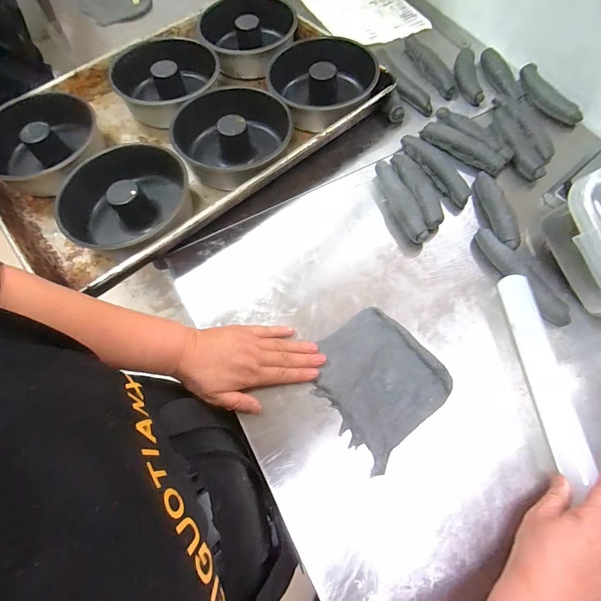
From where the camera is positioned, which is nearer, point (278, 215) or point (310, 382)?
point (310, 382)

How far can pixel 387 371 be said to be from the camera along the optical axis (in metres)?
0.399

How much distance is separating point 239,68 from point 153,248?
15.43 inches

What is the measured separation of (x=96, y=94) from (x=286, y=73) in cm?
34.5

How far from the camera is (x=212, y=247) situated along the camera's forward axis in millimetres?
471

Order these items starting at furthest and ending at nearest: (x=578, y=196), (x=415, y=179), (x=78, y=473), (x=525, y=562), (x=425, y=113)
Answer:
1. (x=425, y=113)
2. (x=415, y=179)
3. (x=578, y=196)
4. (x=525, y=562)
5. (x=78, y=473)

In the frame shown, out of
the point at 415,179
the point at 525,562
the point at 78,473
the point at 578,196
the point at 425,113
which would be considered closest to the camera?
the point at 78,473

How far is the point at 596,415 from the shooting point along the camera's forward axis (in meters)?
0.384

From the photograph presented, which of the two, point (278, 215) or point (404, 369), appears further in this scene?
point (278, 215)

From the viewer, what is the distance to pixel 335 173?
529 mm

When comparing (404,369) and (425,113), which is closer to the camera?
(404,369)

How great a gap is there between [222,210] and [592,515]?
517 mm

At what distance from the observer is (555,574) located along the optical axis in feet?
0.886

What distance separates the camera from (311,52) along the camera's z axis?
57.2 centimetres

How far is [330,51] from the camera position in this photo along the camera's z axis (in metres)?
0.565

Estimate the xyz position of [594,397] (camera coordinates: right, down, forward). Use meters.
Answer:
(0.343, 0.113, 0.391)

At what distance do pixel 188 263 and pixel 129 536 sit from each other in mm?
352

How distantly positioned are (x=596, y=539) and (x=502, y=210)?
14.45 inches

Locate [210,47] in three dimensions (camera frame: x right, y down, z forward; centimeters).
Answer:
(-15.0, -42.0, 55.6)

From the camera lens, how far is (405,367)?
1.308 ft

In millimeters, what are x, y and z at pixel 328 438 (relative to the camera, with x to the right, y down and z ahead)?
(31, 154, 374)

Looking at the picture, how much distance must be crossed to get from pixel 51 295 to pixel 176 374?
137 mm

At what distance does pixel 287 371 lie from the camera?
1.255 ft
